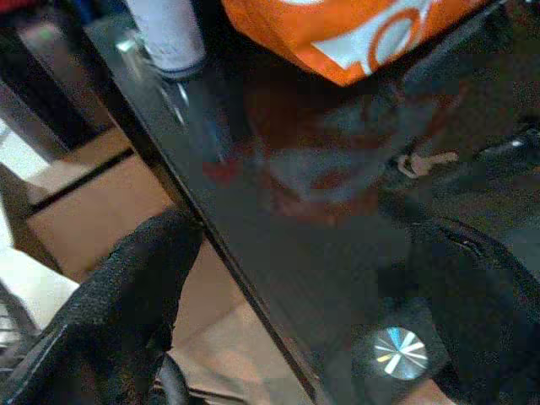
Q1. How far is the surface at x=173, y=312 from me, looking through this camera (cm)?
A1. 8.3cm

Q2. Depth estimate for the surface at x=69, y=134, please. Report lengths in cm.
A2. 87.9cm

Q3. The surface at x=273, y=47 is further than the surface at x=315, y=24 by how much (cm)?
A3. 5.1cm

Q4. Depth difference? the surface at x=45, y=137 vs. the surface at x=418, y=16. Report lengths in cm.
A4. 55.6cm

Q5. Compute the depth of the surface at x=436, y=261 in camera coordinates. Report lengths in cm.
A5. 8.8cm

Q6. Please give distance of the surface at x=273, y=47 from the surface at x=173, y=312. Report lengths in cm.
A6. 30.4cm

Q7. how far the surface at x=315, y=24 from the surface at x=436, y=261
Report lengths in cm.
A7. 25.0cm

